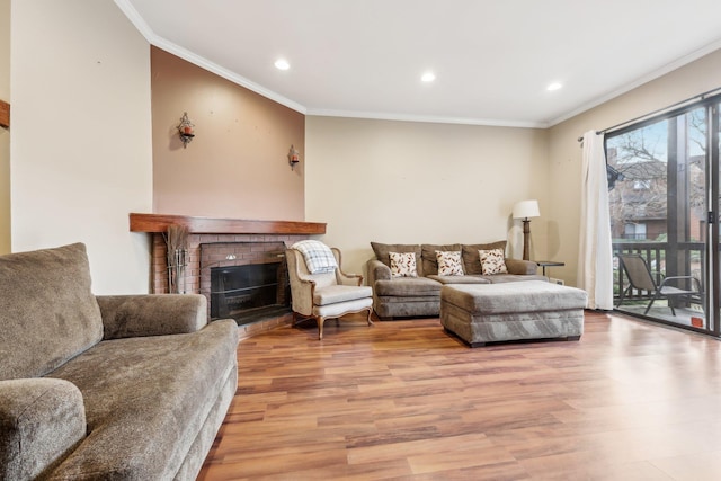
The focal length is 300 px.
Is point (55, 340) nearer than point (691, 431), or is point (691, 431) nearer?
point (55, 340)

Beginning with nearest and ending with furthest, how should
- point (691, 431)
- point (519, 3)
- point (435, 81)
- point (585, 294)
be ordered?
point (691, 431) < point (519, 3) < point (585, 294) < point (435, 81)

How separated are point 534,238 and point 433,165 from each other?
2.01 metres

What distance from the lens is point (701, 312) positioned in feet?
9.78

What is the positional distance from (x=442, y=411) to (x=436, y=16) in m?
2.86

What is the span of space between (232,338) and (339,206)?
2.87 metres

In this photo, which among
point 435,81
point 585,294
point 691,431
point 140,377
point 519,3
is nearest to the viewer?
point 140,377

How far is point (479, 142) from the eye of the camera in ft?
15.1

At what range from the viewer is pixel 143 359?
1.23 m

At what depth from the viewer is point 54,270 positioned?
1.30 m

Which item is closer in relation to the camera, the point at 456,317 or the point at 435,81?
the point at 456,317

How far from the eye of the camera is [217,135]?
10.2 ft

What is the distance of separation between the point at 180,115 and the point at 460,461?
3.38 meters

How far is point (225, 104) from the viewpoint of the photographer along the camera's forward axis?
3188 millimetres

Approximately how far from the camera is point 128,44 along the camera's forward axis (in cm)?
237

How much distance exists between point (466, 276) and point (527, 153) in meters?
2.35

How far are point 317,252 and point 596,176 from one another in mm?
3648

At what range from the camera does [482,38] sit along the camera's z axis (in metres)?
2.68

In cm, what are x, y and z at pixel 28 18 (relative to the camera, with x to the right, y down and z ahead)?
(-186, -125, 167)

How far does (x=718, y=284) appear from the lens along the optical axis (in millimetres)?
2820

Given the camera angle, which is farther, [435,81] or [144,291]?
[435,81]

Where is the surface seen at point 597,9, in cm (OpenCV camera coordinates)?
(185, -180, 231)

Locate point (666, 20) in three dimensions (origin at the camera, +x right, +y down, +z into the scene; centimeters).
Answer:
(252, -181, 245)
